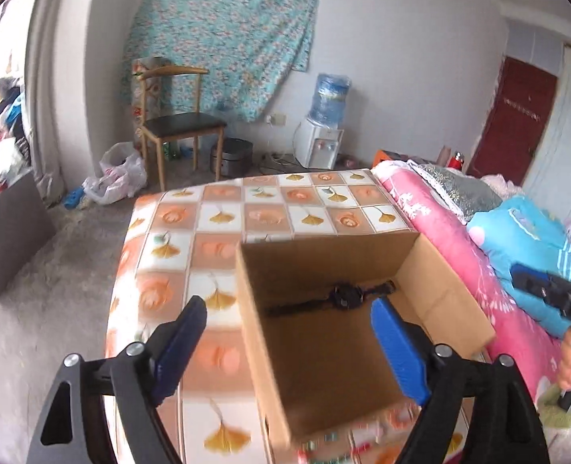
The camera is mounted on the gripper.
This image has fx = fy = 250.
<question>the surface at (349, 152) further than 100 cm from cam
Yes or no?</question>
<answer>yes</answer>
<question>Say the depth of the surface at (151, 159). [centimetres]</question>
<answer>145.8 cm</answer>
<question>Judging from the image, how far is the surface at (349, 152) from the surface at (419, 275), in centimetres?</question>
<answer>186.4 cm</answer>
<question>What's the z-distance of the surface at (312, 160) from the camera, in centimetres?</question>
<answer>179.5 cm</answer>
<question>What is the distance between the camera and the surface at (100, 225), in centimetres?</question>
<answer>99.3 cm</answer>
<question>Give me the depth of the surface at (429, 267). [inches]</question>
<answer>13.7 in</answer>
